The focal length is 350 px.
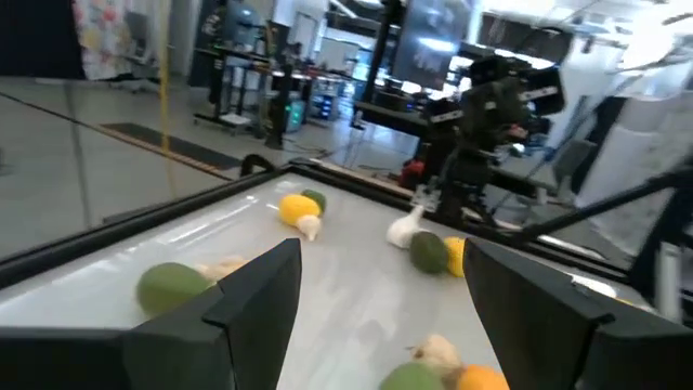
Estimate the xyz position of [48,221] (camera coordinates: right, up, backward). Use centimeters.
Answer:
(-153.0, -11.7, -176.3)

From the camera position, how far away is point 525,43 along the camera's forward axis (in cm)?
428.5

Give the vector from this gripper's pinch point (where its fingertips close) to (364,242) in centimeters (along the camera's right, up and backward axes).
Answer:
(1.3, -5.0, -44.8)

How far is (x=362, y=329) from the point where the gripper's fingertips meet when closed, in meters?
0.282

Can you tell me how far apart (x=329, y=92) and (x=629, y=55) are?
146.95 inches

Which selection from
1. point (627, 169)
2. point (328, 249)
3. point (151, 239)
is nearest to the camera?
point (151, 239)

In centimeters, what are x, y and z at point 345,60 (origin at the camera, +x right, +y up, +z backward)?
(-4.8, 187.8, -475.4)

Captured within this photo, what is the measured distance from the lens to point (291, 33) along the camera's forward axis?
4.499m

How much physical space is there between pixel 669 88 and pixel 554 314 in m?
5.038

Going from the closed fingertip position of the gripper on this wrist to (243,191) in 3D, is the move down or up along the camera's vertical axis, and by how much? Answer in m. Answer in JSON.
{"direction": "up", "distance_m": 0.032}

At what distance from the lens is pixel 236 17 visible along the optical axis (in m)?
4.227

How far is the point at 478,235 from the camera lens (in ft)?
2.326

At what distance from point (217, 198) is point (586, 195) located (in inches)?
179.83

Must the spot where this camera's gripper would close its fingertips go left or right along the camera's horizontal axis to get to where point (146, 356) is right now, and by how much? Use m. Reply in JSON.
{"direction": "left", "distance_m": 0.033}

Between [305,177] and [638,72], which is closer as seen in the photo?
[305,177]

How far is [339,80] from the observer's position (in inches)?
193.57

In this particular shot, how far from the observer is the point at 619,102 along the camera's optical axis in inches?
151.89

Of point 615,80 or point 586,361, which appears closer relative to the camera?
point 586,361

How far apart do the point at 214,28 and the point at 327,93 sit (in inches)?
64.36

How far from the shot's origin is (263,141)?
4.166m

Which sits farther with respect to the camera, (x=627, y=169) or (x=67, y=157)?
(x=627, y=169)

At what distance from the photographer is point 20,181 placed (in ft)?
6.701

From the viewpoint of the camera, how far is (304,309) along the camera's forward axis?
37.5cm

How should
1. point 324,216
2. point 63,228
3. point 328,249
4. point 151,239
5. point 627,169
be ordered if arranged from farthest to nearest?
point 627,169 > point 63,228 > point 324,216 > point 328,249 > point 151,239

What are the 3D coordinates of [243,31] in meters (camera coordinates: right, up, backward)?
(-1.308, 2.048, -4.291)

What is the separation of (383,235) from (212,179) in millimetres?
2465

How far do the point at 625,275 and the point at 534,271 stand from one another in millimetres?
758
